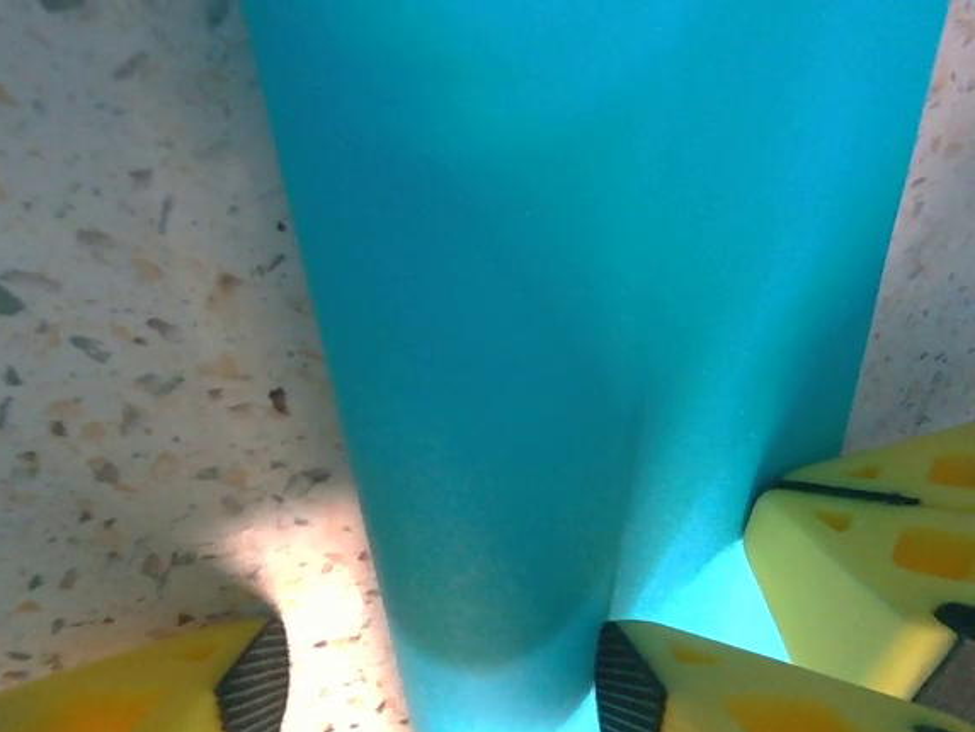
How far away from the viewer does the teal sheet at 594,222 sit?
around 7.8 cm
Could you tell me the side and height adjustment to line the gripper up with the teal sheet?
1.8 cm to the right; 5.7 cm up
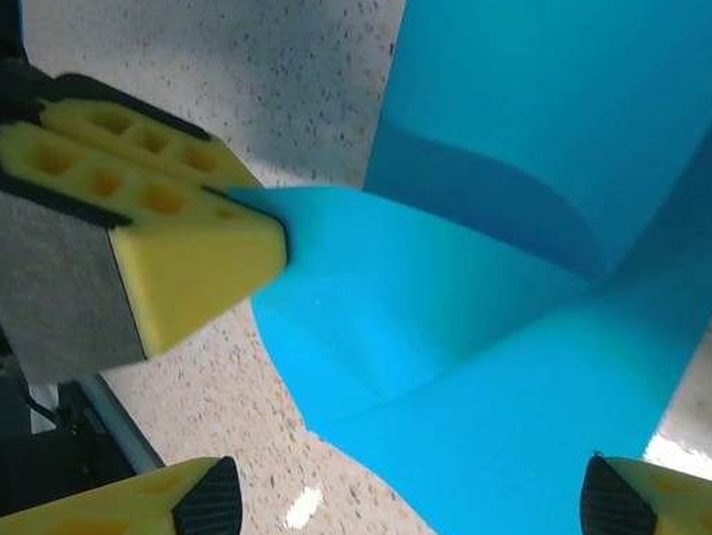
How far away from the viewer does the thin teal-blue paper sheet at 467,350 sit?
around 13.8 cm
